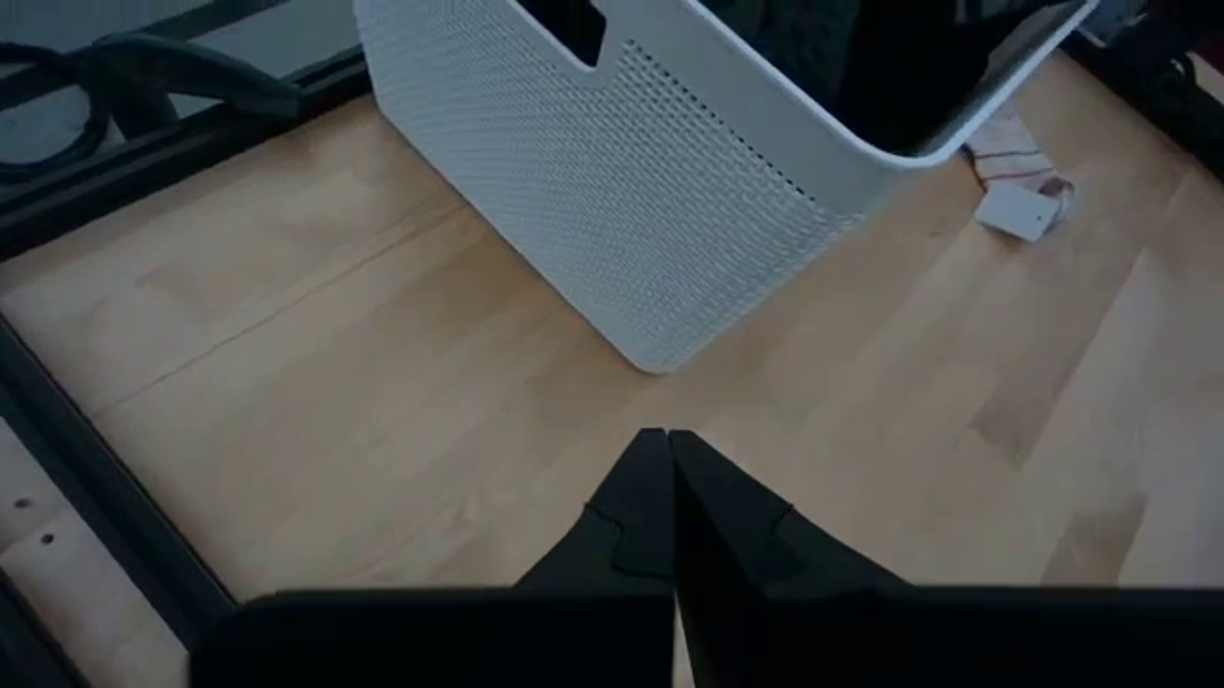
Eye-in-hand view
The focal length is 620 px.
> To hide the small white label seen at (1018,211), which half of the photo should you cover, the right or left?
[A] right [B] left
[A] right
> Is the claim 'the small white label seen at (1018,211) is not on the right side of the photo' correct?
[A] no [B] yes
[A] no
